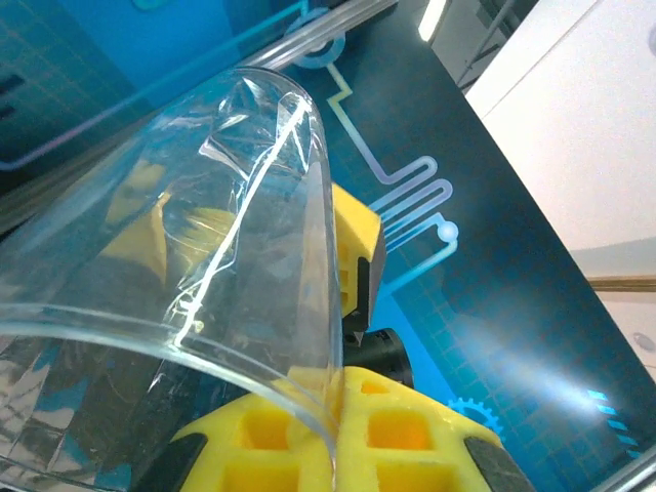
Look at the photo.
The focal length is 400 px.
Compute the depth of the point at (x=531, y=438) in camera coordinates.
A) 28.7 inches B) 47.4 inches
A)
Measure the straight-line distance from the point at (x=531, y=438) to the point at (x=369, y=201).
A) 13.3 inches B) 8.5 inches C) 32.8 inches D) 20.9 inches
D)
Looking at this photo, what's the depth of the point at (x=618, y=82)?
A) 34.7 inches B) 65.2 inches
B)
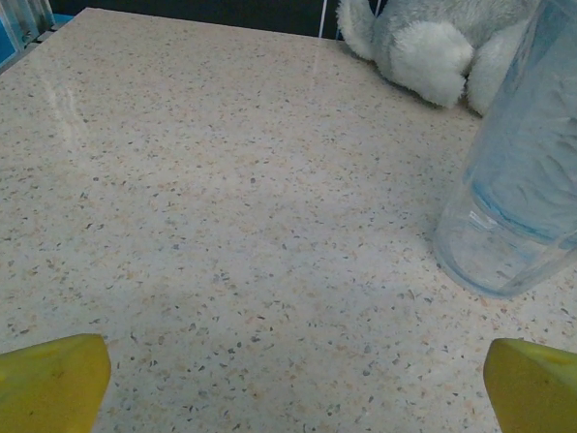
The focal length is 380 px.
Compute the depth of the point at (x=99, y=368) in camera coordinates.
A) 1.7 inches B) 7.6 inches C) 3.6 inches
C)
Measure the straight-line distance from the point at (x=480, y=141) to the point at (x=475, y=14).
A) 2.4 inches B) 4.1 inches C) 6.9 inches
C)
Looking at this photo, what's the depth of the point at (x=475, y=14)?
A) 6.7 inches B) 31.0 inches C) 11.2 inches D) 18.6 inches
C)
